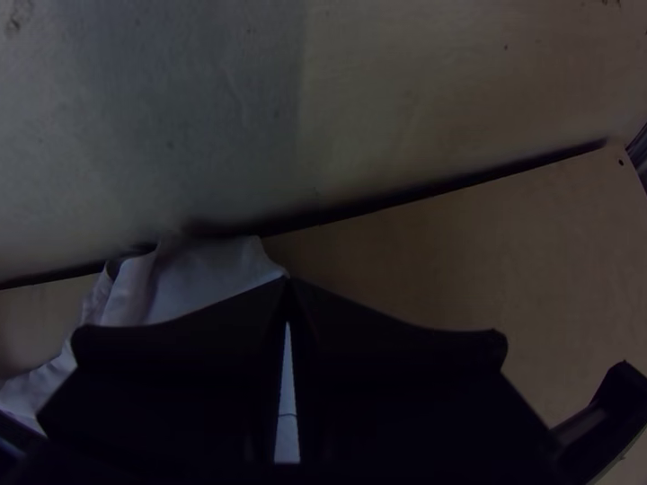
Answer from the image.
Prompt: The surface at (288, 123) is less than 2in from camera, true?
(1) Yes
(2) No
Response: 2

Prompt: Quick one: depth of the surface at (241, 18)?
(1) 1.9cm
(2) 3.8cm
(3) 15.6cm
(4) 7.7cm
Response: 4

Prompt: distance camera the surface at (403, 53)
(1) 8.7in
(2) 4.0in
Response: 2

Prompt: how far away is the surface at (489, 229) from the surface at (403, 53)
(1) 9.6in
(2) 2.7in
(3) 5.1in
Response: 3

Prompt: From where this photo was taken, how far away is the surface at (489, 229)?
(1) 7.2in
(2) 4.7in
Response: 1

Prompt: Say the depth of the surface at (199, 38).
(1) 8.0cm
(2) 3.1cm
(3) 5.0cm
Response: 1

